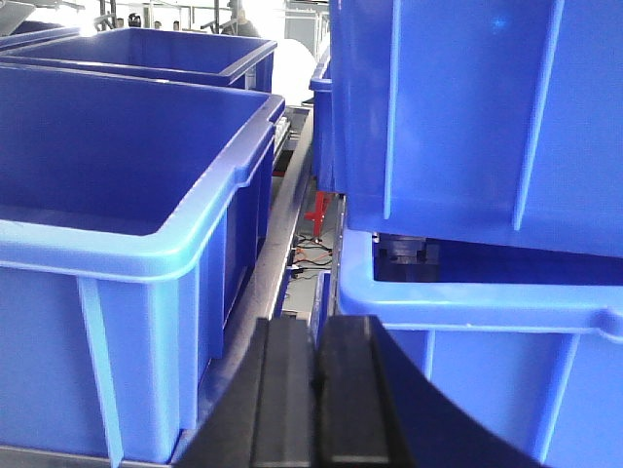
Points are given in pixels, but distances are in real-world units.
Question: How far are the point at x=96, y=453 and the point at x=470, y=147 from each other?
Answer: That's roughly 26.4 cm.

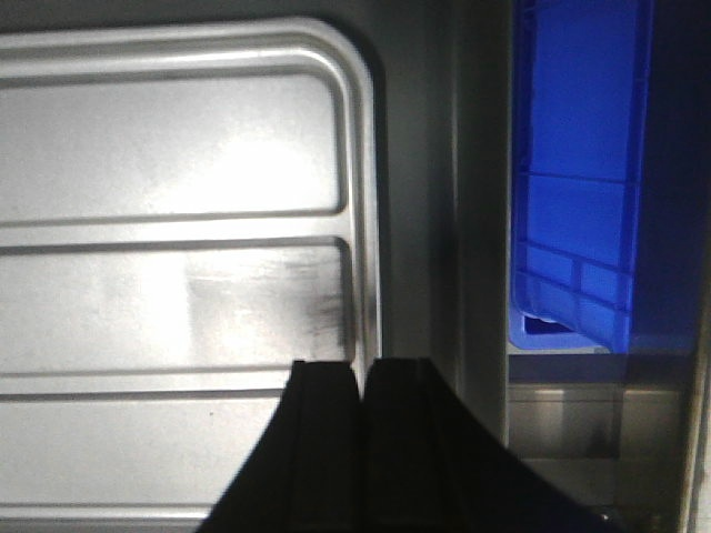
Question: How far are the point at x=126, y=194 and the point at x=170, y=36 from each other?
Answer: That's roughly 4.6 cm.

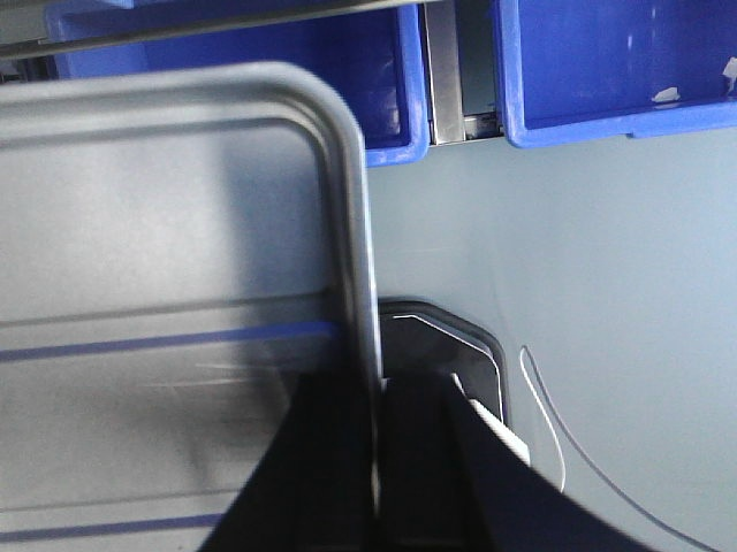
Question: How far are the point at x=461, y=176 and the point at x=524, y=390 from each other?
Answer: That's roughly 59.2 cm.

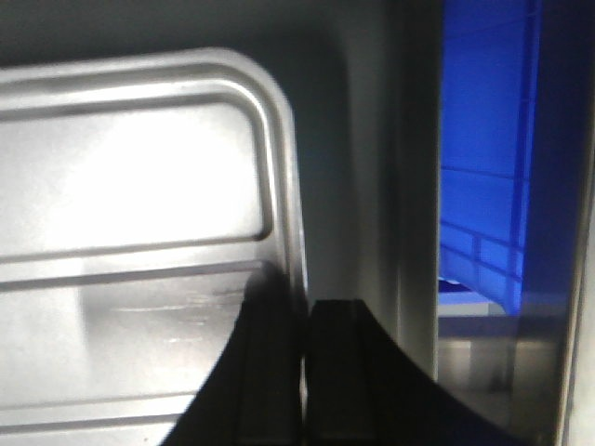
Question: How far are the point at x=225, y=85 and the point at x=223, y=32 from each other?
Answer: That's roughly 3.0 cm.

